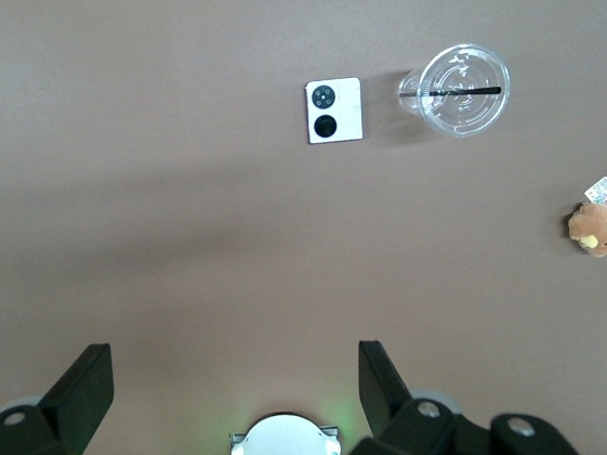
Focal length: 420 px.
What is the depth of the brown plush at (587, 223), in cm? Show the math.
Actual size: about 7.0 cm
Edges: (587, 204), (587, 251)
Size in pixels = 251 - 204 = 47 px
Distance from the camera = focal length * actual size / size in pixels = 420 * 7.0 / 47 = 62.6 cm
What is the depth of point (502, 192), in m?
0.61
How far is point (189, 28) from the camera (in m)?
0.56
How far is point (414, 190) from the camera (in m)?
0.61
